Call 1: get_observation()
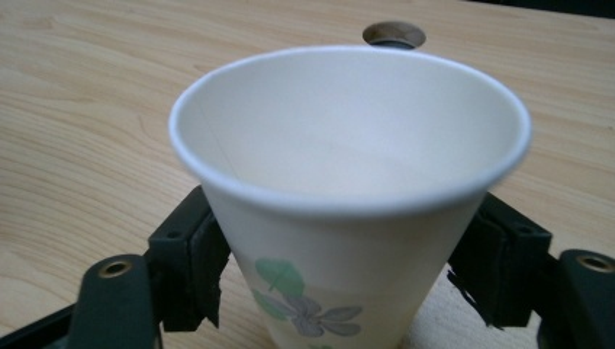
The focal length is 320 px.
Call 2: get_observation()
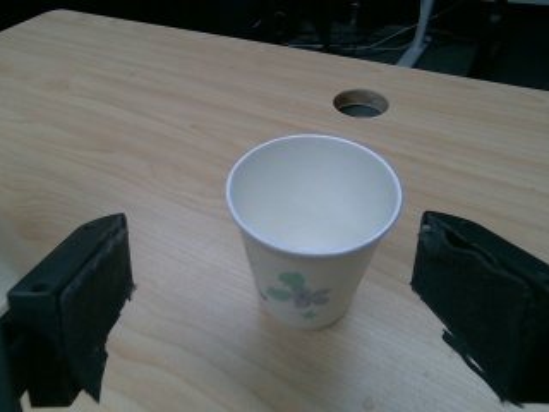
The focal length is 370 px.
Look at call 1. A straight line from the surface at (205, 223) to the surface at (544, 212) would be 15.1 cm long.
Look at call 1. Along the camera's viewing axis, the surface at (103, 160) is 18.0 cm out.
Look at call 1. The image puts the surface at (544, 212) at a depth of 14.4 cm.
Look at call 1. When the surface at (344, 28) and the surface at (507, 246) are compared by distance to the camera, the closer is the surface at (507, 246).
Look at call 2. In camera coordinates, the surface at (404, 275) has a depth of 22.4 cm.
